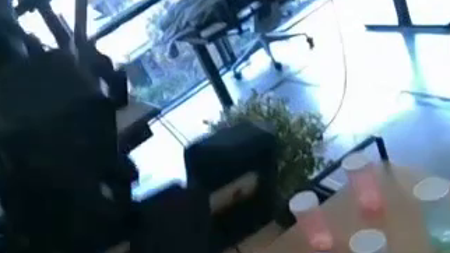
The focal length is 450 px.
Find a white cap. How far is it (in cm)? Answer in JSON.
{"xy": [366, 241], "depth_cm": 34.6}
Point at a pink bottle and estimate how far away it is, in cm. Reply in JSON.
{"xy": [357, 167], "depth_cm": 42.4}
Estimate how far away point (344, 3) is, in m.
3.652
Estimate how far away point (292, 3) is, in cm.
357.1
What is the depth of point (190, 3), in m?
2.408
